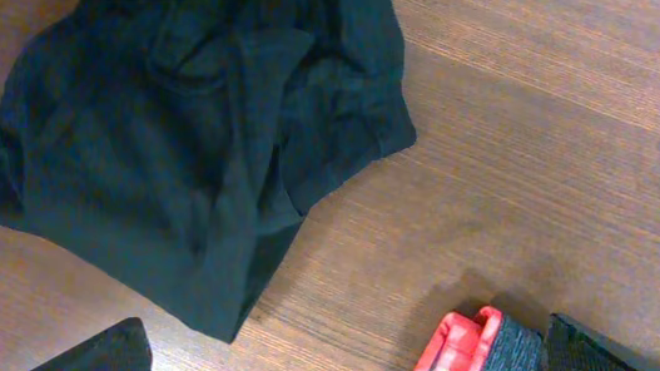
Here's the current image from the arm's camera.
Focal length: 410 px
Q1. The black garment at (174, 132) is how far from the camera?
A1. 30.7 centimetres.

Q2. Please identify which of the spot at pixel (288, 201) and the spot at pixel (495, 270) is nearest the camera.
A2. The spot at pixel (288, 201).

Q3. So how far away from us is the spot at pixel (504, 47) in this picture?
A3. 34.9 centimetres.

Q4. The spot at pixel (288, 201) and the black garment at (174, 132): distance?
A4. 10.3 centimetres.

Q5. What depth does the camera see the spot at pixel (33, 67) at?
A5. 30.4 centimetres.

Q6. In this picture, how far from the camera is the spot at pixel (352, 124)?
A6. 32.7 centimetres.

